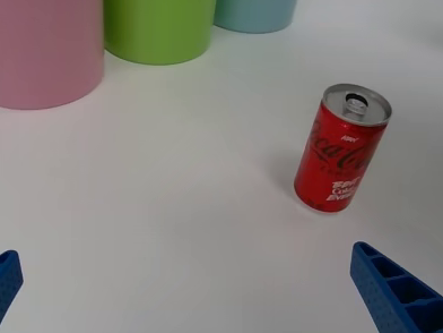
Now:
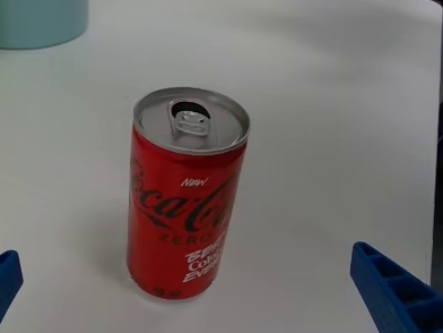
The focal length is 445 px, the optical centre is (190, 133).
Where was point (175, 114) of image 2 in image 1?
[347, 99]
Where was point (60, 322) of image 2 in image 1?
[251, 201]
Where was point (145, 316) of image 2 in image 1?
[299, 213]
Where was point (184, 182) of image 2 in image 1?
[343, 137]
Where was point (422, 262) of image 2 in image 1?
out of view
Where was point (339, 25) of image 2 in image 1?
out of view
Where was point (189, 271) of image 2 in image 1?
[332, 193]
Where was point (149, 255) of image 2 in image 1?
[311, 177]
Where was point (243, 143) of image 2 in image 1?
[384, 124]
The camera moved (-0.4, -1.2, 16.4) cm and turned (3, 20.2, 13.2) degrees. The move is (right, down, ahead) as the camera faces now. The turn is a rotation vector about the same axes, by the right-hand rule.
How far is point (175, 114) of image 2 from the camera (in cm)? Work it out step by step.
Match in image 1: (347, 99)
Lens distortion: small
Corrected for the turn = (347, 99) rotated by (-3, -20.2, -13.2) degrees = (177, 108)
Disparity in y = 108 - 114 = -6 px, too small to triangulate
Depth ~ 20.1 cm
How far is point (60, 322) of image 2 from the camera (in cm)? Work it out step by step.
Match in image 1: (251, 201)
Lens distortion: small
Corrected for the turn = (251, 201) rotated by (-3, -20.2, -13.2) degrees = (111, 228)
Disparity in y = 228 - 322 = -94 px
Pixels from centre = 228 - 133 = 95 px
Depth = (focal length * move down - pixels from centre * move ahead) / disparity = (445 * (-1.2) - 95 * 16.4) / (-94) = (-534 - 1558) / (-94) = -2092 / (-94) = 22.3 cm
